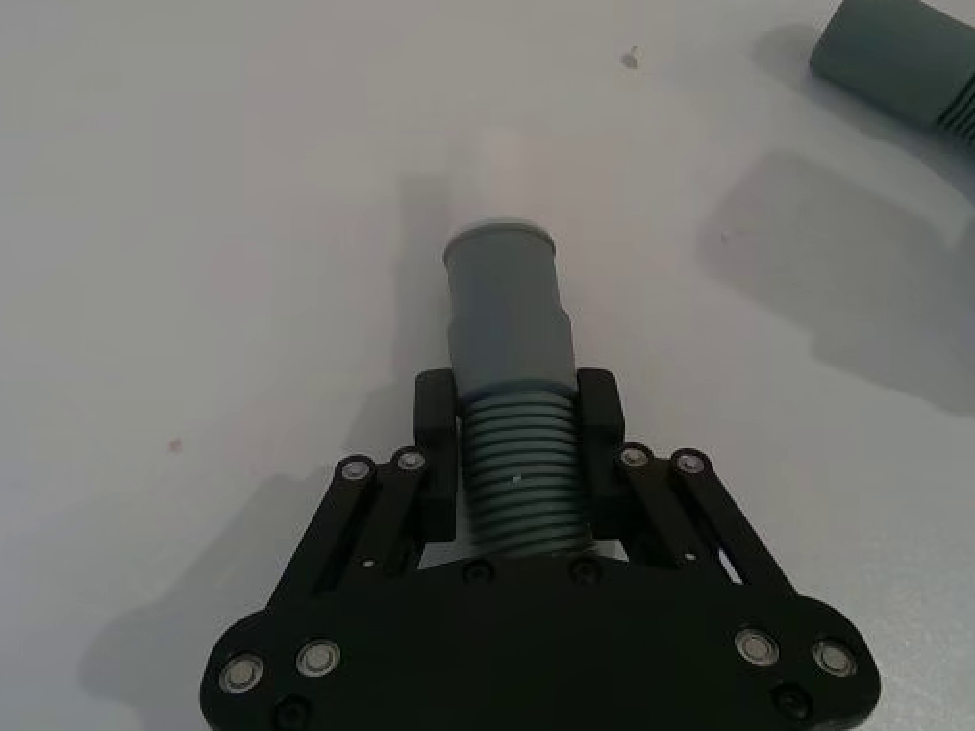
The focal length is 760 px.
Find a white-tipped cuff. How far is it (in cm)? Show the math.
Position in the image: (510, 308)
Edge pixels: (450, 313), (559, 301)
Span in pixels = sqrt((559 - 450)^2 + (313 - 301)^2) = 110 px
True span ≈ 2.4 cm
Distance = focal length * true span / span in pixels = 760 * 2.4 / 110 = 16.6 cm
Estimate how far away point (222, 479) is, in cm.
17.0
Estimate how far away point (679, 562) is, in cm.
11.8
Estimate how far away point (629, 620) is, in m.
0.099
